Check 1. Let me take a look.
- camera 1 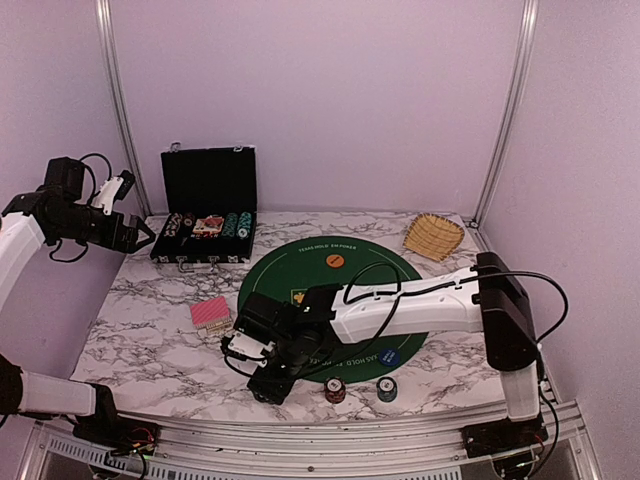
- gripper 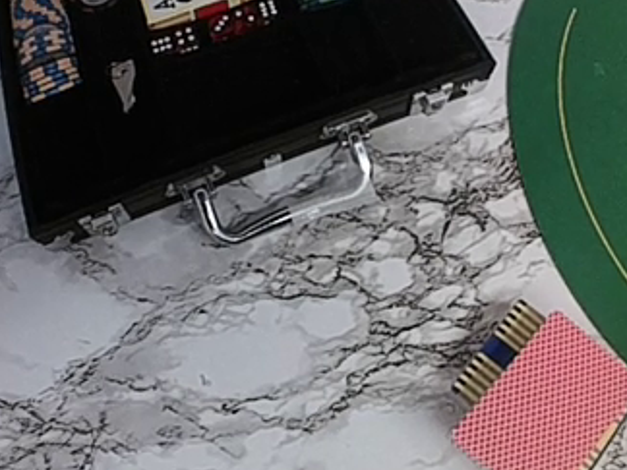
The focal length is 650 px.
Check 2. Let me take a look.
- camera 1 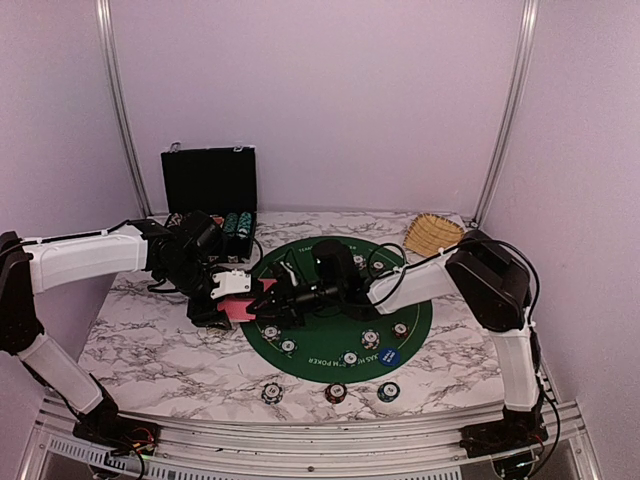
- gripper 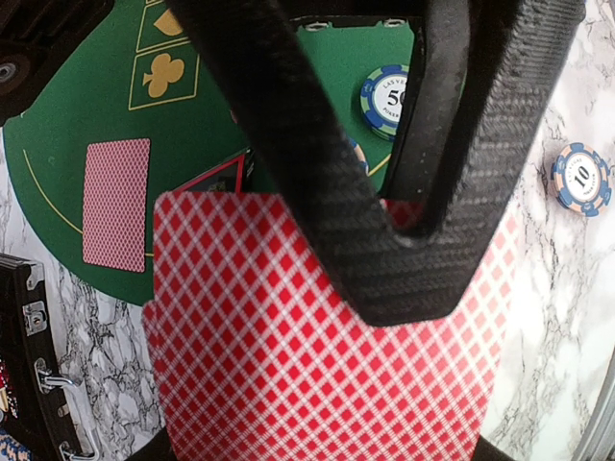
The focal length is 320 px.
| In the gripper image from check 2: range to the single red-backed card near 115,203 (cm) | 19 |
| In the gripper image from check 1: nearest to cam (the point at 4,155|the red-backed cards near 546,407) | red-backed cards near 546,407 |
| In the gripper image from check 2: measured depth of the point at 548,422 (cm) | 16 |
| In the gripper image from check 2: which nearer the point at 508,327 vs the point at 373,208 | point at 373,208 |
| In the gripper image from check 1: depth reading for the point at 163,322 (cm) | 37 |
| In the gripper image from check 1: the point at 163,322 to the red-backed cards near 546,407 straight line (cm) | 21 |
